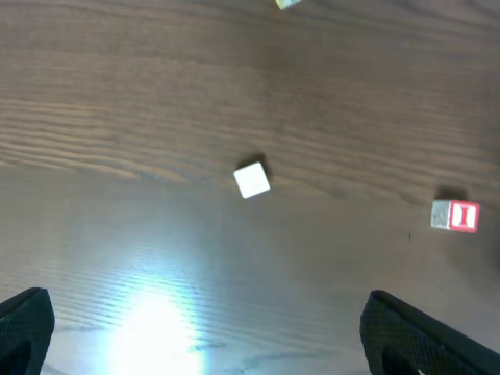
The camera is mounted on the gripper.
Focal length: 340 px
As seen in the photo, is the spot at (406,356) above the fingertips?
no
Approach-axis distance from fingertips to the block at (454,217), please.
0.231 m
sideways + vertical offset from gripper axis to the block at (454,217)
0.263 m right and 0.110 m down
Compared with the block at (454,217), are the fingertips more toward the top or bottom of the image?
bottom
